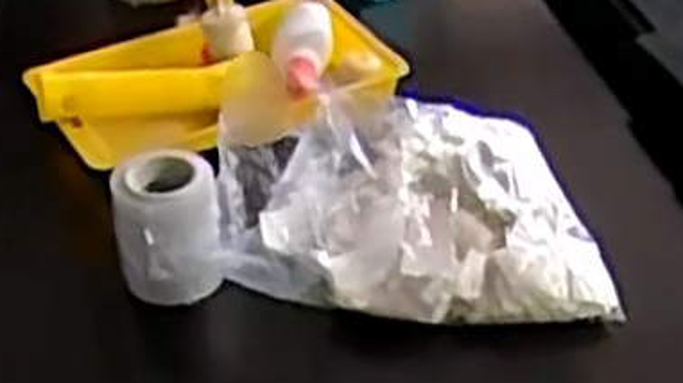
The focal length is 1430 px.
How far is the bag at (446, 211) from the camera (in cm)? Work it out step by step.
Edges: (220, 246), (600, 246)
Actual span ~ 19.9 cm
Span in the image = 600 - 220 = 380 px
Depth = focal length * actual span / span in the image = 1430 * 19.9 / 380 = 74.9 cm
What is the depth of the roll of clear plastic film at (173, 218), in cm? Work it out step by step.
Edges: (167, 149), (167, 307)
Actual span ~ 8.0 cm
Span in the image = 307 - 149 = 158 px
Depth = focal length * actual span / span in the image = 1430 * 8.0 / 158 = 72.4 cm
